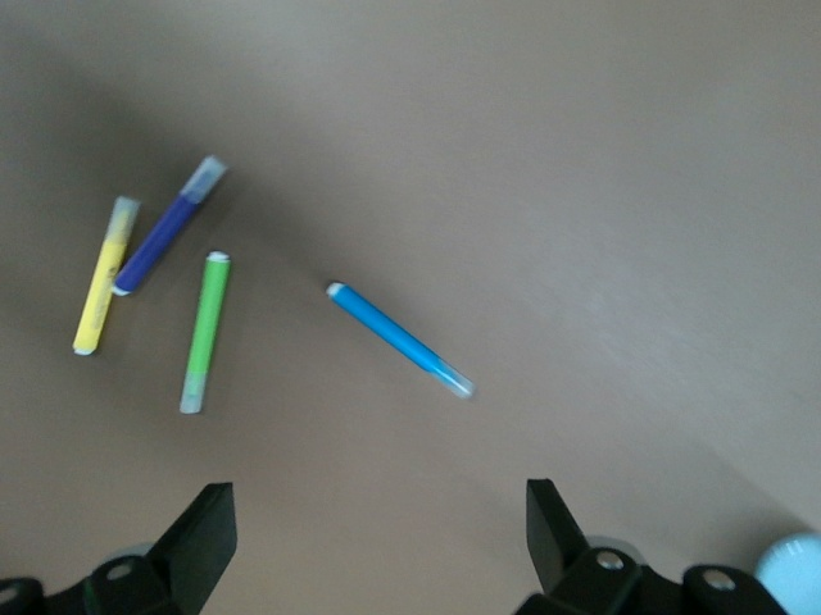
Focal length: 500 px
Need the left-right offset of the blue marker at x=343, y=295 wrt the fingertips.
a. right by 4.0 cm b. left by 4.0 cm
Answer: b
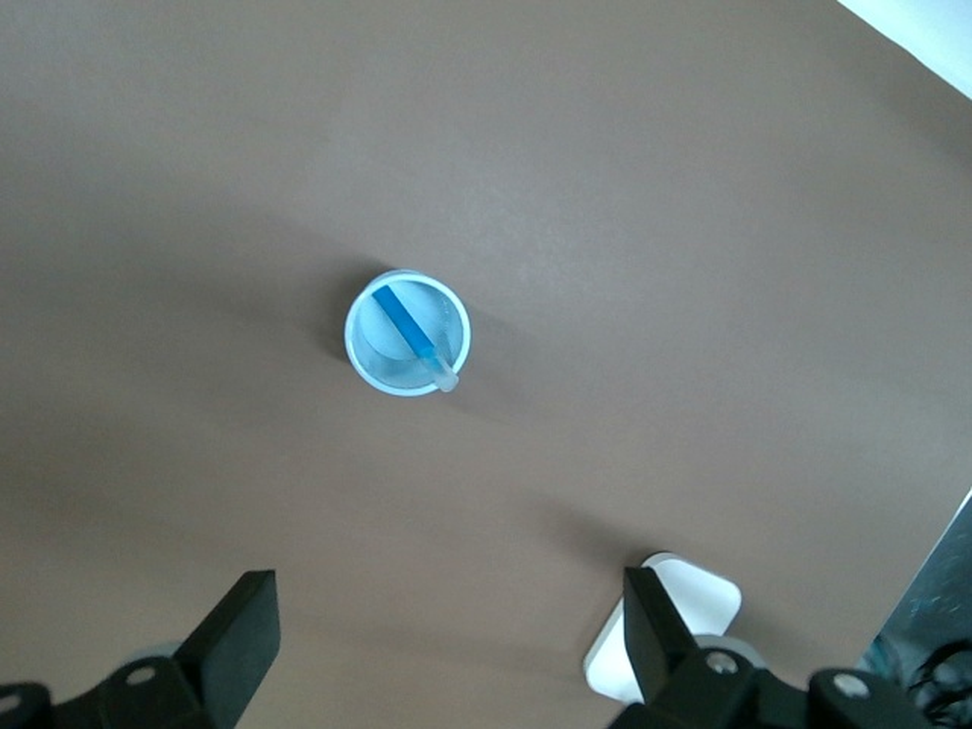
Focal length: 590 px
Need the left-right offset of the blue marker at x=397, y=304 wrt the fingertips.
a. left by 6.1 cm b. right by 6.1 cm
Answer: a
